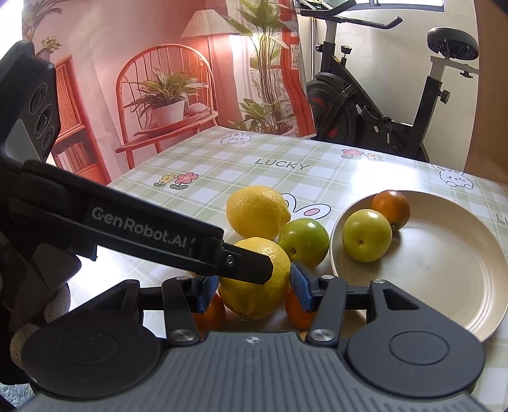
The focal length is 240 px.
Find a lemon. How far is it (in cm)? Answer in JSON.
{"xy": [256, 210], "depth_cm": 21.1}
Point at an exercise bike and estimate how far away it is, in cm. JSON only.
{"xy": [348, 118], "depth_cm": 101.6}
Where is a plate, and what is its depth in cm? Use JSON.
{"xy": [445, 258], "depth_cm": 17.2}
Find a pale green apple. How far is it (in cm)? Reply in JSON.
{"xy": [367, 230], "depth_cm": 17.4}
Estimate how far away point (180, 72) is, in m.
0.771
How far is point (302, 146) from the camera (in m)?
0.435
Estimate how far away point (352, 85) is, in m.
0.919
